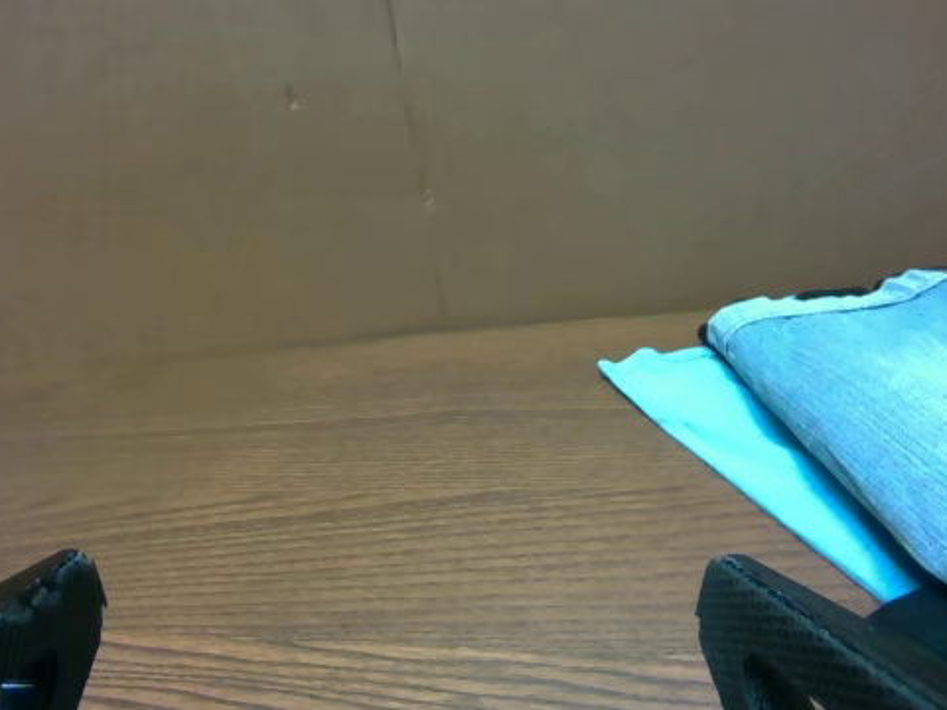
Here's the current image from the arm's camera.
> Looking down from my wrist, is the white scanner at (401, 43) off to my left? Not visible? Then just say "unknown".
unknown
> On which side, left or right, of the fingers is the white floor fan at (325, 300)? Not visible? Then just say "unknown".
unknown
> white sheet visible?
No.
